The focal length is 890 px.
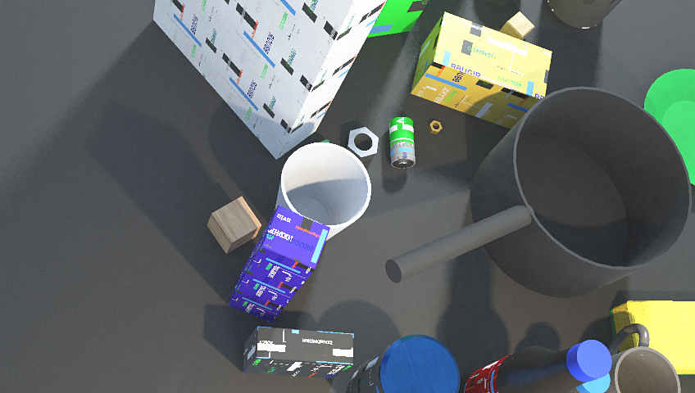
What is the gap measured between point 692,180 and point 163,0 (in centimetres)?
63.6

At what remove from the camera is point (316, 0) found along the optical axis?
2.308 feet

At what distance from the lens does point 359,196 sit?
85.3cm

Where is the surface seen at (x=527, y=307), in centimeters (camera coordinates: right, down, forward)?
(19.2, 11.8, 95.0)

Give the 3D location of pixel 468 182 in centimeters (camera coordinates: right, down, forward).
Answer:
(13.4, -1.6, 98.8)

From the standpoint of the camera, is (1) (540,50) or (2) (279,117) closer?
(2) (279,117)

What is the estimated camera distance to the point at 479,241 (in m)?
0.82

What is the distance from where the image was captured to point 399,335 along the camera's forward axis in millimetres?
900

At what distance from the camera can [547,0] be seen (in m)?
1.10

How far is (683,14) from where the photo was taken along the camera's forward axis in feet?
3.83

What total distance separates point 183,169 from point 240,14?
18.2cm

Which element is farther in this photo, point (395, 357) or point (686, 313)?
point (686, 313)

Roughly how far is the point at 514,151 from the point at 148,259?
14.63 inches

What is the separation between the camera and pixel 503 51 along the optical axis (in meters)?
0.97

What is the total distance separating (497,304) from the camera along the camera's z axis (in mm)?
943

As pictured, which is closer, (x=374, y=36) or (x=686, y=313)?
(x=686, y=313)

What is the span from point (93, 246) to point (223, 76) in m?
0.21
